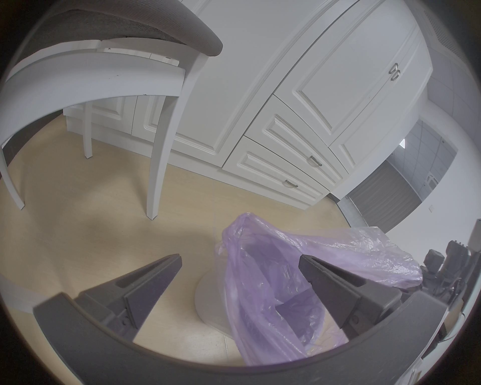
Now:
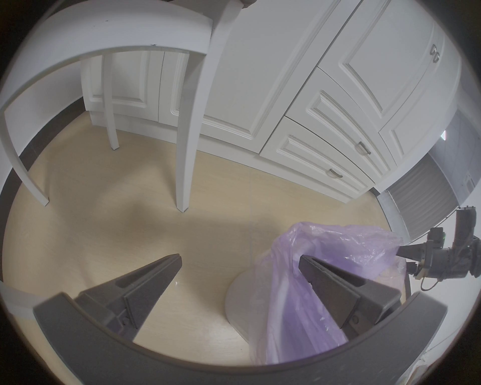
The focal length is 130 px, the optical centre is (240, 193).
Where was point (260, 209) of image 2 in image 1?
[223, 216]
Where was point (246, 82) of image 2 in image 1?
[211, 105]
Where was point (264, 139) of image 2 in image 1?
[226, 155]
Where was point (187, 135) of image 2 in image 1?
[160, 153]
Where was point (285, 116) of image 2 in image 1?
[244, 135]
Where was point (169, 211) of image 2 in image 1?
[140, 218]
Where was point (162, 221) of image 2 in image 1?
[134, 228]
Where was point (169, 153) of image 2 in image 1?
[139, 165]
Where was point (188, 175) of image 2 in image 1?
[158, 186]
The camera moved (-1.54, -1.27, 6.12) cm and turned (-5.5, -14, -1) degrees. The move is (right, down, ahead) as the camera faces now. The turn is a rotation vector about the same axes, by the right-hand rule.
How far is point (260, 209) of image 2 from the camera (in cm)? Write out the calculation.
In image 1: (223, 216)
Lens distortion: small
Corrected for the turn = (223, 216) rotated by (5.5, 14, 1) degrees = (255, 203)
Shift in y = 203 − 209 = -6 px, too small to triangulate
Estimated depth ≈ 46.6 cm
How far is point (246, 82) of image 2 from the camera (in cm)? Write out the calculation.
In image 1: (211, 105)
Lens distortion: too large to triangulate
Estimated depth ≈ 29.7 cm
